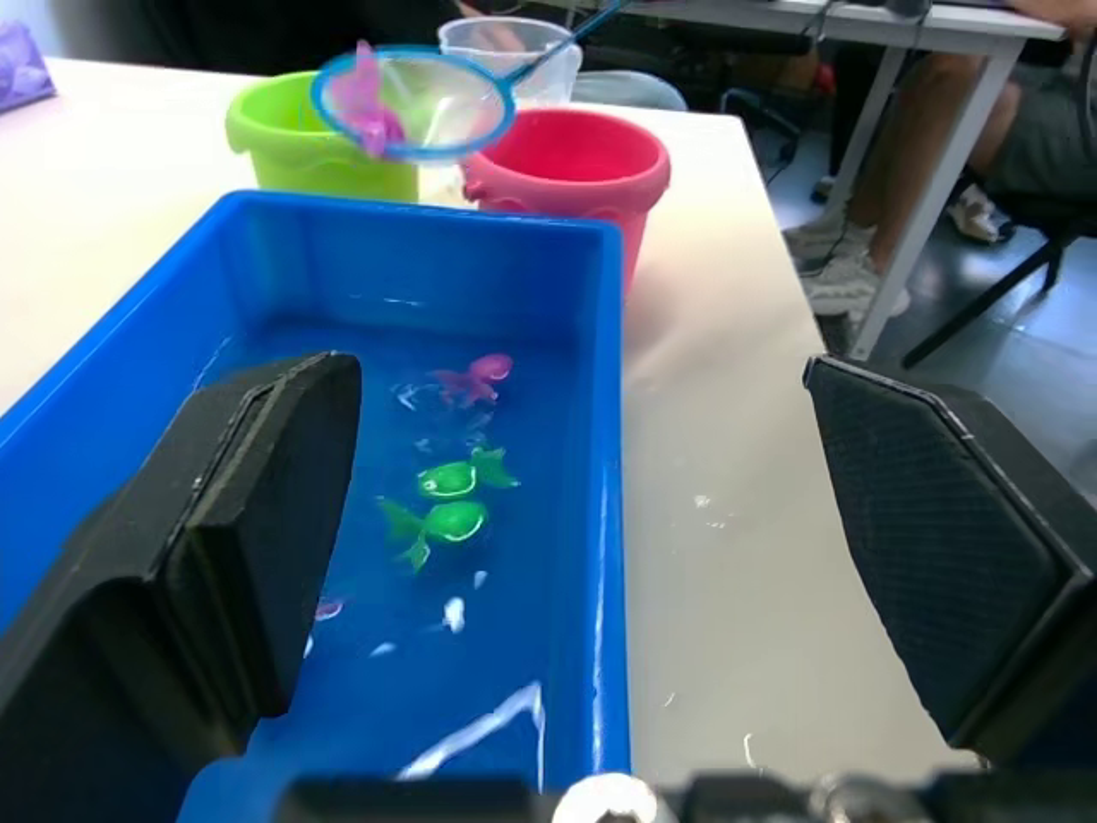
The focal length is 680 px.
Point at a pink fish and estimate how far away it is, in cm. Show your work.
Pixel: (470, 384)
Opposite edges: (442, 393), (509, 372)
Size in the image = √((509 − 442)² + (393 − 372)²) = 70 px
Actual size ≈ 3.5 cm
Distance from the camera = focal length × actual size ÷ size in the image = 680 × 3.5 ÷ 70 = 34.0 cm
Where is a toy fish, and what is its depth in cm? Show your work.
Pixel: (451, 480)
Opposite edges: (419, 481), (503, 465)
Size in the image = √((503 − 419)² + (481 − 465)²) = 86 px
Actual size ≈ 3.5 cm
Distance from the camera = focal length × actual size ÷ size in the image = 680 × 3.5 ÷ 86 = 27.7 cm
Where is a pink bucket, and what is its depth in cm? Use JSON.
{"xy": [566, 162], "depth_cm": 41.0}
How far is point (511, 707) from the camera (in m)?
0.21
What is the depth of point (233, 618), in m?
0.06
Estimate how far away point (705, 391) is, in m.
0.35
